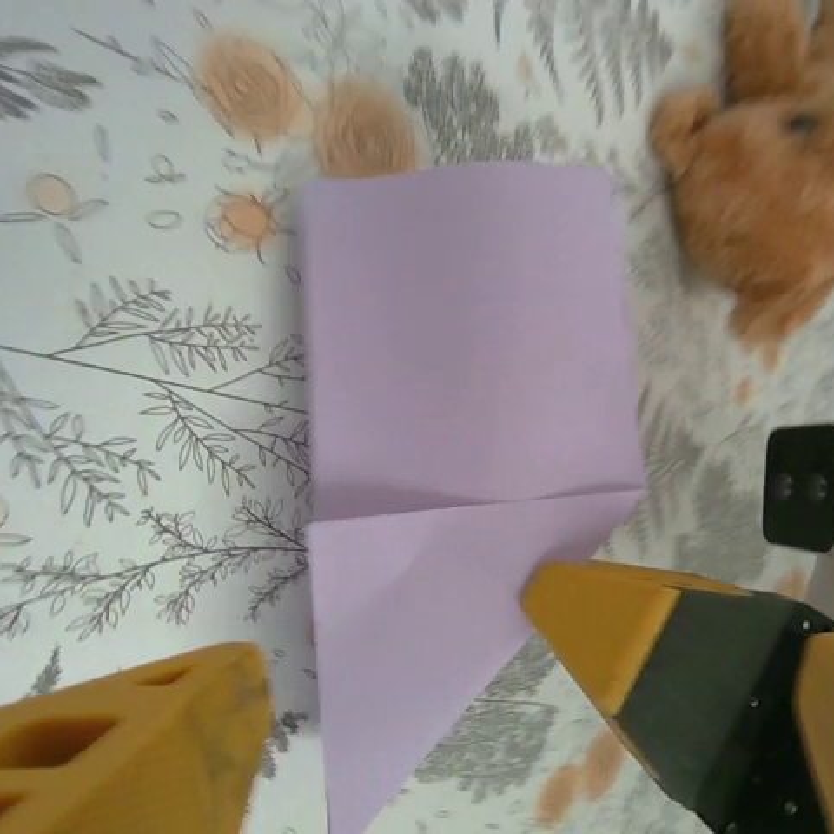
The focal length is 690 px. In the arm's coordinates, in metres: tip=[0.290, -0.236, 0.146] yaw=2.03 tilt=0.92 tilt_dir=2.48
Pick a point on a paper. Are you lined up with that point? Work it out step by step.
Paper: pixel (466, 339)
Going straight down, the gripper lands at: (145, 525)
Gap right in the image ≈ 0.071 m
Gap up in the image ≈ 0.049 m
Image right, in the arm's axes = (cos(yaw), sin(yaw)) = (cos(2.03), sin(2.03)) = (-0.443, 0.896)
Image up, in the arm's axes = (-sin(yaw), cos(yaw)) = (-0.896, -0.443)
Move = gap right · image right + gap up · image up = 0.071 · (-0.443, 0.896) + 0.049 · (-0.896, -0.443) = (-0.075, 0.042) m
Goal = tip + move = (0.290, -0.236) + (-0.075, 0.042) = (0.215, -0.194) m
Distance to move = √((-0.075)² + 0.042²) = 0.086 m
Lined up (within 0.02 m)? 0.086 ≥ 0.02, so no
